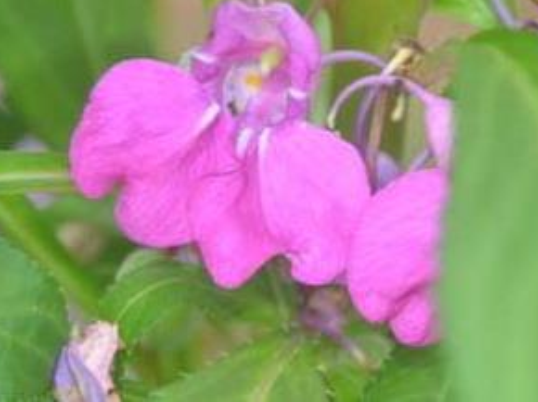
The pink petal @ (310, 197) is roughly 0.5 inches across.
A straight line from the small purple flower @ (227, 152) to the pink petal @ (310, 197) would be 0.6 inches long.
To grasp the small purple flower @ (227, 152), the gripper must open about 1.4 inches.
